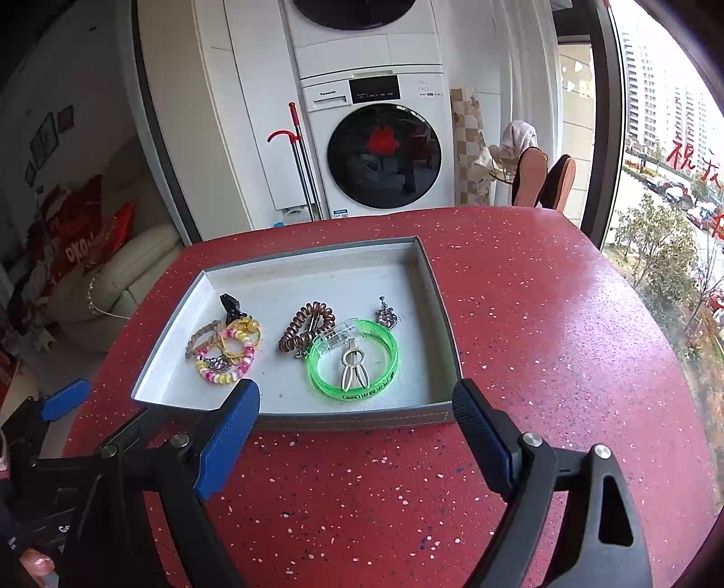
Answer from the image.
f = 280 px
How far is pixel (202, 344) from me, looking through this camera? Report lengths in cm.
26.3 centimetres, roughly.
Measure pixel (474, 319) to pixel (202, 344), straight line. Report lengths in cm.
Somewhere around 28.1 centimetres.
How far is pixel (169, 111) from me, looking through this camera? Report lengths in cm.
The camera is 66.7 centimetres from pixel (169, 111).
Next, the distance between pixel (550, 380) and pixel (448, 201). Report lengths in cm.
Roughly 123.4 centimetres.
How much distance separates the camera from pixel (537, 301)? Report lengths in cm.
Around 25.6 centimetres.
